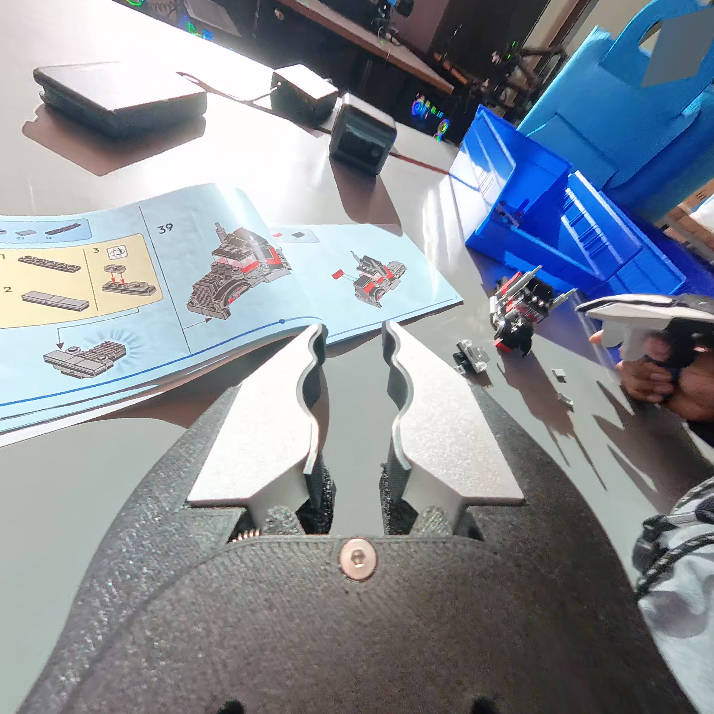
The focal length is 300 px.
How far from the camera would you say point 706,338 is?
298 millimetres

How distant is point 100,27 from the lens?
13.02 inches

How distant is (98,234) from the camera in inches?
7.08

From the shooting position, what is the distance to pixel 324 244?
10.91 inches

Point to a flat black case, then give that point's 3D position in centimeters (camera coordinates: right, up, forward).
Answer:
[116, 96], at (-19.0, 20.5, 23.6)

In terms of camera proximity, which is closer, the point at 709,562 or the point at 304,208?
the point at 709,562

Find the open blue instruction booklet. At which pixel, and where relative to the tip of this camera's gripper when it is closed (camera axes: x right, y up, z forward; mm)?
(231, 270), offset (-74, 35, 25)

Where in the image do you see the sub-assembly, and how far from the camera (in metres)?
(471, 355), 0.264 metres

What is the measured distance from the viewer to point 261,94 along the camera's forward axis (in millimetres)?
410

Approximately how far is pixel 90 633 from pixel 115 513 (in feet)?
0.312

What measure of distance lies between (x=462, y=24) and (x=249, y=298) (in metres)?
4.627

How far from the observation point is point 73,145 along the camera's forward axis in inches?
8.60

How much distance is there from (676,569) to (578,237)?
1.487ft

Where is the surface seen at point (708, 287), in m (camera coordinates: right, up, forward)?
(0.597, 0.118, 0.508)

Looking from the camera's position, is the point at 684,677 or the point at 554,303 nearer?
the point at 684,677

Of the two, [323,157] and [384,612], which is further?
[323,157]

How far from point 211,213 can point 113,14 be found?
412mm

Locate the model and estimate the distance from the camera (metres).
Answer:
(519, 309), 0.297 metres

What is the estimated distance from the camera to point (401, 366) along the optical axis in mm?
102

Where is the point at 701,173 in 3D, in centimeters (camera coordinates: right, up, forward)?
(64.4, 34.3, 55.9)

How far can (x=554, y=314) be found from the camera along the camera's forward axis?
411mm
